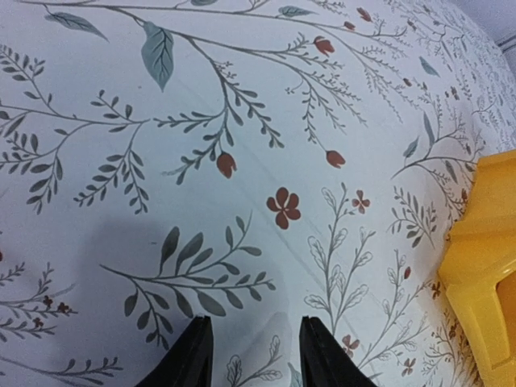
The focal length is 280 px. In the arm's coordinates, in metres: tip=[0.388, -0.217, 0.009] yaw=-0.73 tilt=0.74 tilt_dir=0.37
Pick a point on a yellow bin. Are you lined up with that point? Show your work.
Yellow bin: pixel (477, 270)
Where the gripper would land if lowered vertically: (246, 321)
Offset right in the image ≈ 0.121 m
Offset up in the image ≈ 0.010 m
Image right, in the arm's axes = (cos(yaw), sin(yaw)) = (cos(-0.73), sin(-0.73)) = (0.745, -0.667)
Image up, in the arm's axes = (-sin(yaw), cos(yaw)) = (0.667, 0.745)
Move = offset right × image right + offset up × image up = 0.121 × (0.745, -0.667) + 0.010 × (0.667, 0.745) = (0.097, -0.073) m
Target = tip + move = (0.388, -0.217) + (0.097, -0.073) = (0.485, -0.290) m
Length of the move = √(0.097² + (-0.073)²) = 0.121 m
Lined up (within 0.02 m)? 0.121 ≥ 0.02, so no
